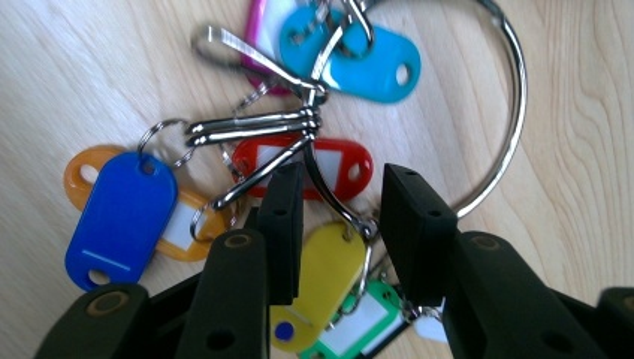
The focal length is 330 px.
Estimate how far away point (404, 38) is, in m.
0.10
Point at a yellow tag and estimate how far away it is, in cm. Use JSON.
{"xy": [334, 256], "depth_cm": 11.4}
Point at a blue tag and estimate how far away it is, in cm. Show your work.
Position in the image: (130, 204)
Edges: (86, 209), (157, 239)
Apparent size = √((157 - 86)² + (239 - 209)²) = 77 px
Actual size ≈ 2.1 cm
Distance from the camera = focal length × actual size / apparent size = 330 × 2.1 / 77 = 9.0 cm
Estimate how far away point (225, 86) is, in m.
0.10
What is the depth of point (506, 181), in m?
0.14
